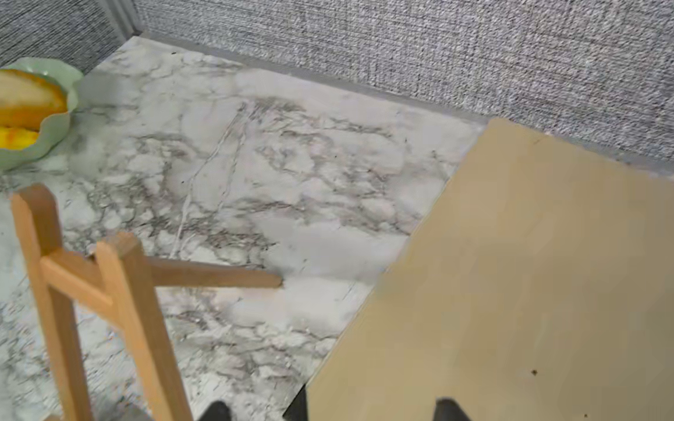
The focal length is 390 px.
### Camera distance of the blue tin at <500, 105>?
can't see any blue tin

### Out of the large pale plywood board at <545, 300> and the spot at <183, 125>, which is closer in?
the large pale plywood board at <545, 300>

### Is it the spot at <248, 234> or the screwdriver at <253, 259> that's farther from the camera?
not in frame

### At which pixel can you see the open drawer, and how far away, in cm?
not in view

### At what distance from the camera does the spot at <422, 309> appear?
41.5 cm

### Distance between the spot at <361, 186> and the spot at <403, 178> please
5.8 cm

